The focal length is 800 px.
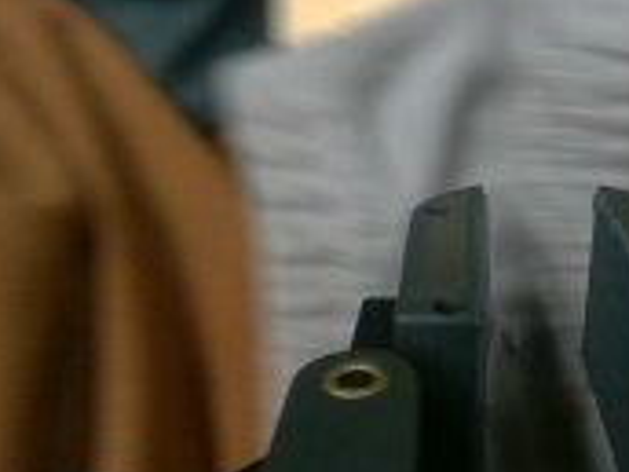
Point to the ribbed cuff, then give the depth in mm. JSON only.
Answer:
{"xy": [565, 96], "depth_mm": 141}

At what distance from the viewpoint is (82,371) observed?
0.603 ft

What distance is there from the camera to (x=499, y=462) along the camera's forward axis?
10.1cm

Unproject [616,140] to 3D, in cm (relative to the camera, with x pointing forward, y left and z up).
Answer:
(13.5, -5.4, 1.7)

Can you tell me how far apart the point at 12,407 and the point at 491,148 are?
0.10m

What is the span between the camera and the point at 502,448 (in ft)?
0.33

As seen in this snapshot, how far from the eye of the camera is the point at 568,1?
0.15 meters

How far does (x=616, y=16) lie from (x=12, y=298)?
0.13 metres

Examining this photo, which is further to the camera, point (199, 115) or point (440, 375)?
point (199, 115)

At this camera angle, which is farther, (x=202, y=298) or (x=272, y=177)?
(x=202, y=298)

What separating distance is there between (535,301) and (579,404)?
0.68 inches

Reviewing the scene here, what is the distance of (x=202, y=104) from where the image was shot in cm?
23.3

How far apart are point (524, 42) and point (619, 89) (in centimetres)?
2.1

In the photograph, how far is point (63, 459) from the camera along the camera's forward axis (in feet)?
0.58

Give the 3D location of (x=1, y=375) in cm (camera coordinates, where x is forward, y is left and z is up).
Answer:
(16.7, 5.9, -2.7)

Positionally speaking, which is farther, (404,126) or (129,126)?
(129,126)

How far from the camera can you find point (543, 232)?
0.12m

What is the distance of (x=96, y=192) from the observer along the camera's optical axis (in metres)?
0.20
